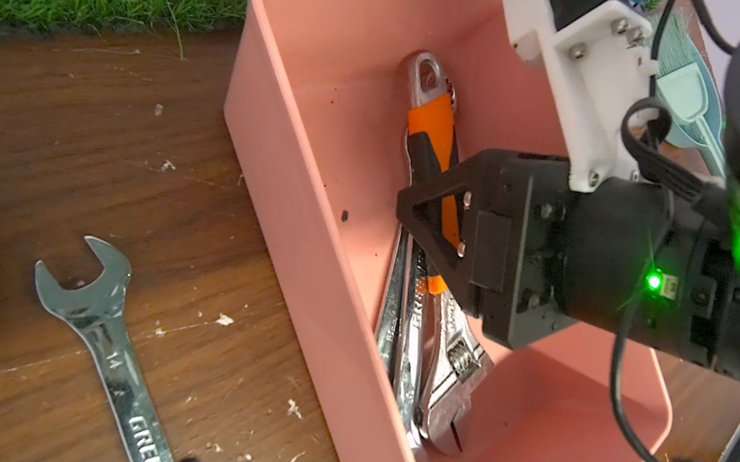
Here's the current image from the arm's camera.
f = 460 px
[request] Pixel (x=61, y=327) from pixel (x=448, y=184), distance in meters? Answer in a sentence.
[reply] My estimate is 0.158 m.
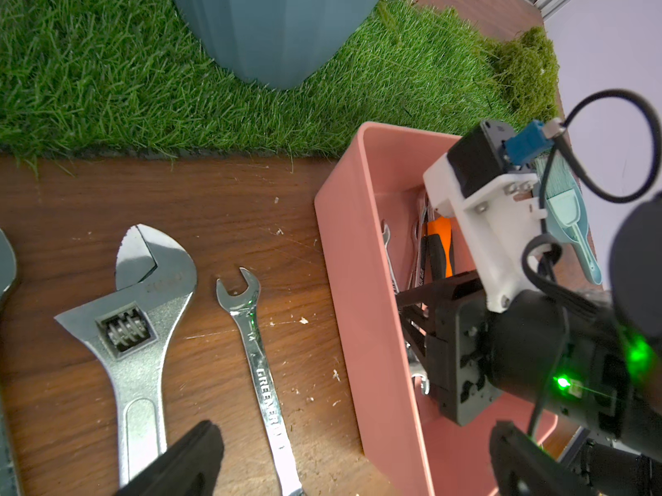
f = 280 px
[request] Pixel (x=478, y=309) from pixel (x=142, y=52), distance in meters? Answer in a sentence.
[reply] My estimate is 0.250 m.
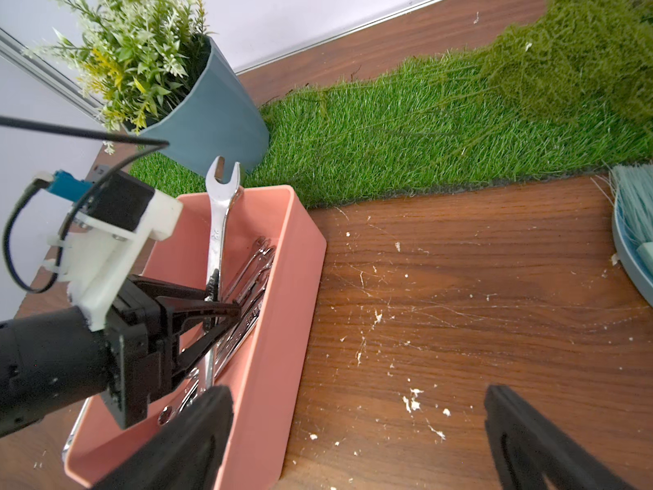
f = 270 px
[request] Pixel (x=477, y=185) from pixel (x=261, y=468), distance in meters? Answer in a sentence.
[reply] My estimate is 0.291 m.
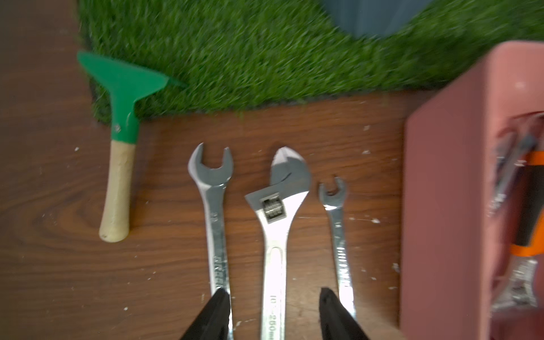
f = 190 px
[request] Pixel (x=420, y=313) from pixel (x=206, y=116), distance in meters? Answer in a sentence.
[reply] My estimate is 0.261 m.
